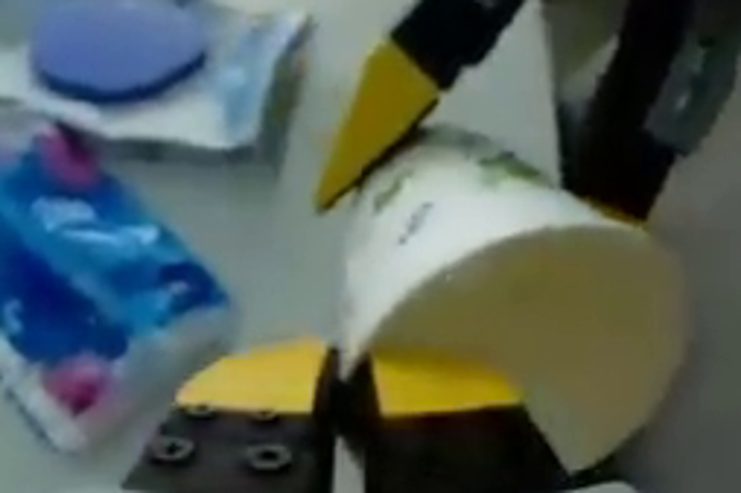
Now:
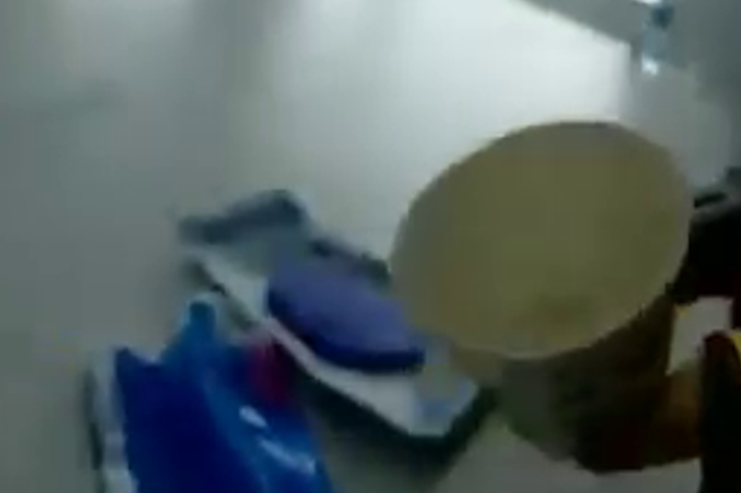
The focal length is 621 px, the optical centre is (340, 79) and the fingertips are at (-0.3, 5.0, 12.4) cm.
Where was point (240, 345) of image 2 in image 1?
[27, 147]
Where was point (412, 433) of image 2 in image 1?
[226, 143]
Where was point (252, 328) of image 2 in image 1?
[28, 120]
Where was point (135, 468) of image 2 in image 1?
[8, 333]
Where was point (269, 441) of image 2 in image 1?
[101, 232]
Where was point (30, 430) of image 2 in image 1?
out of view
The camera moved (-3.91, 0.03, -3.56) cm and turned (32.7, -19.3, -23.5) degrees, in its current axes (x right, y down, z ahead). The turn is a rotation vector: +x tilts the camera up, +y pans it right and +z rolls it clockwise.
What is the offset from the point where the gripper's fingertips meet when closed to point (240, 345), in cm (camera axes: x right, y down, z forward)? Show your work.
Match in image 1: (27, 147)
Lens distortion: too large to triangulate
Depth by eye ≈ 28.3 cm
Right of the camera ≈ -4.9 cm
Down from the camera ≈ 13.1 cm
Offset = (right, down, depth) − fingertips = (-4.9, 13.1, 28.3) − (-0.3, 5.0, 12.4) = (-4.6, 8.1, 15.9) cm
Between the fingers? no
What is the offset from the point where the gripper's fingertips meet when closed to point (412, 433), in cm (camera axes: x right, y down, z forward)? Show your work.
Match in image 1: (226, 143)
Lens distortion: too large to triangulate
Depth by eye ≈ 26.3 cm
Right of the camera ≈ 3.5 cm
Down from the camera ≈ 17.0 cm
Offset = (right, down, depth) − fingertips = (3.5, 17.0, 26.3) − (-0.3, 5.0, 12.4) = (3.8, 12.0, 13.9) cm
Between the fingers? no
